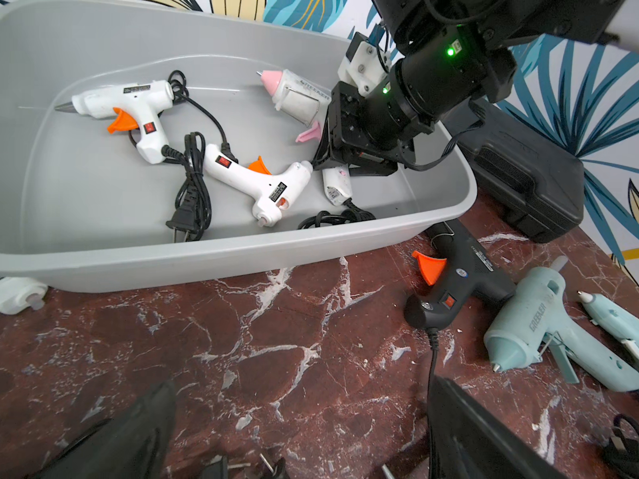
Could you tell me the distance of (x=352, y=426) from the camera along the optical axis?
229 mm

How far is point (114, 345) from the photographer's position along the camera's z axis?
0.203 m

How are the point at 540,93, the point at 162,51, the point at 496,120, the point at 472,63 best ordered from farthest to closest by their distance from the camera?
the point at 540,93
the point at 496,120
the point at 162,51
the point at 472,63

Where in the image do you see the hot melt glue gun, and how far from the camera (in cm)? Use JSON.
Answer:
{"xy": [298, 97], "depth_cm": 34.9}

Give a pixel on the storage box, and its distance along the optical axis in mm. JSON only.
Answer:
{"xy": [209, 257], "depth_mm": 174}

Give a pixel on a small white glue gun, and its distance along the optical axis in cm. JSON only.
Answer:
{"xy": [263, 183], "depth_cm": 29.6}

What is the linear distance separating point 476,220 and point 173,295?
0.426m

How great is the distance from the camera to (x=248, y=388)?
8.60 inches

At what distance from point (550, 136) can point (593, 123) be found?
0.200ft

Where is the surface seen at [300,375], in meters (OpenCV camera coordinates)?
(-0.018, 0.112, 0.236)

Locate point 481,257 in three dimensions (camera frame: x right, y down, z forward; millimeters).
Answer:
(192, 20, 336)

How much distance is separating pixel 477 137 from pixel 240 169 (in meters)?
0.363

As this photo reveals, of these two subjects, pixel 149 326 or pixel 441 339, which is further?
pixel 441 339

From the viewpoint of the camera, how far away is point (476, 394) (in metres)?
0.281

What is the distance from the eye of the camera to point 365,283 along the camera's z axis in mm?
308

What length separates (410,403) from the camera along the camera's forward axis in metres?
0.255

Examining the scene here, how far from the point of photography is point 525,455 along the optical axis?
0.213 feet

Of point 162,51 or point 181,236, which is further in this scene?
point 162,51

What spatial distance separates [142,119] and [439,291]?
14.19 inches

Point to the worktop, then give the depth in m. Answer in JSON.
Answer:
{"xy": [293, 352], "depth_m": 0.244}

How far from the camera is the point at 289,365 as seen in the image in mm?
238
